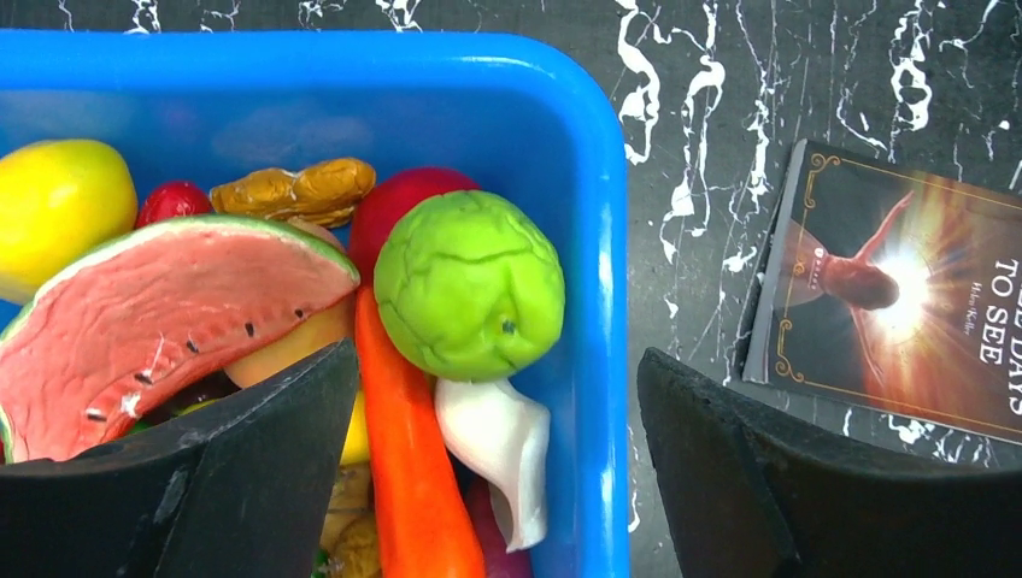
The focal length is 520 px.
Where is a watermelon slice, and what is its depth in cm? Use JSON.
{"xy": [197, 288], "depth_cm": 18.6}
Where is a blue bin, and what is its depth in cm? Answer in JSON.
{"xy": [215, 107], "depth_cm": 17.7}
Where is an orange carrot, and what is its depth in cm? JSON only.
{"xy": [430, 548], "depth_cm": 19.6}
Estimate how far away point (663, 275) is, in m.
0.301
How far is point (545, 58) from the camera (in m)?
0.170
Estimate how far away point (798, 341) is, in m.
0.291
